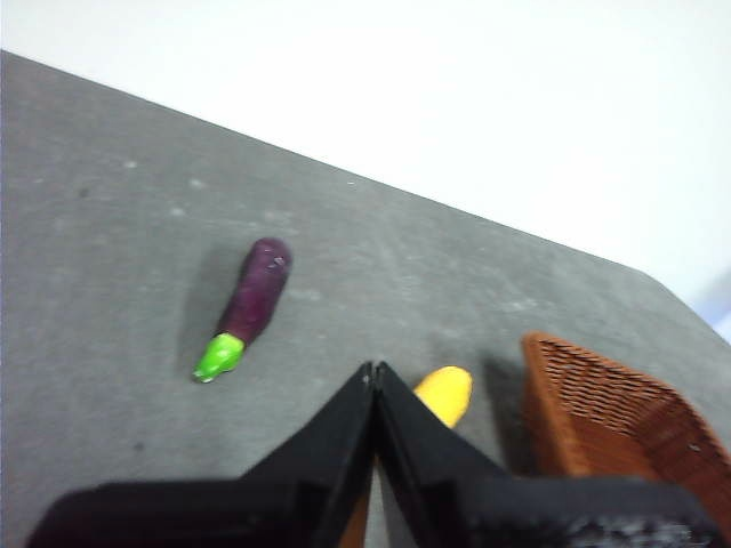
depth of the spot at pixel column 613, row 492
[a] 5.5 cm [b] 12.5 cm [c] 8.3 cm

a

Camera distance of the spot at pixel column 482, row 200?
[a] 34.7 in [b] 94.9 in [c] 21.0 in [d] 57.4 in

a

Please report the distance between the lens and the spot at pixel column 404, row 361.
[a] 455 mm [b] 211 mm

a

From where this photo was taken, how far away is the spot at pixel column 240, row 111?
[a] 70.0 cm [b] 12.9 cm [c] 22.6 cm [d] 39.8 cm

a

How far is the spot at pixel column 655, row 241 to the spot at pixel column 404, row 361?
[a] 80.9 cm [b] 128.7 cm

a

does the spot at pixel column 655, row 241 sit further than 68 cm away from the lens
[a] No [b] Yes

b

